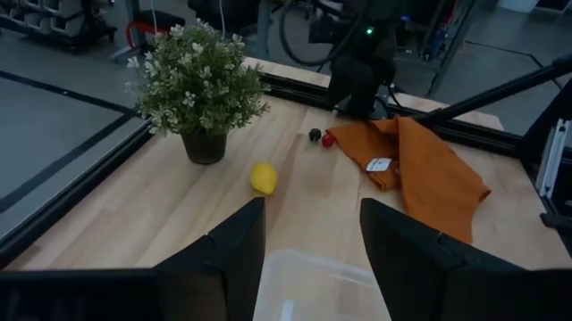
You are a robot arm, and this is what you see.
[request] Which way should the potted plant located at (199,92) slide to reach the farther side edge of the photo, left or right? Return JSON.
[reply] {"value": "right"}
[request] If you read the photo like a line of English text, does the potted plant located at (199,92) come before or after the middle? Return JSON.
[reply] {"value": "before"}
